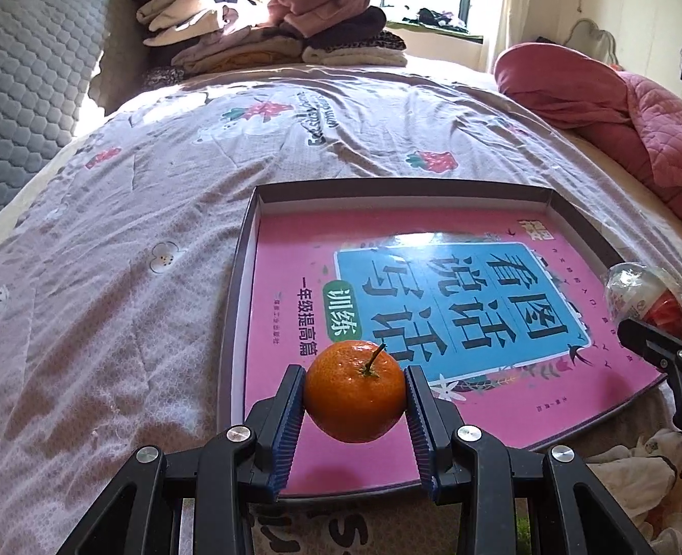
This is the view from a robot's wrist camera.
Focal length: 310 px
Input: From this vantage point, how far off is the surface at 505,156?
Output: About 15.5 inches
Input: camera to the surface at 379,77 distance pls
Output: About 25.7 inches
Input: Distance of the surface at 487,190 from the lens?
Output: About 10.8 inches
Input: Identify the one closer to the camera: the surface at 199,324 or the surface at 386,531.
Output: The surface at 386,531
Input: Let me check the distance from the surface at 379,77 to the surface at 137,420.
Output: About 31.2 inches
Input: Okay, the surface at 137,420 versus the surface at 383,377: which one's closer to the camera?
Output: The surface at 383,377
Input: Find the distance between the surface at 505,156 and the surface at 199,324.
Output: About 17.4 inches
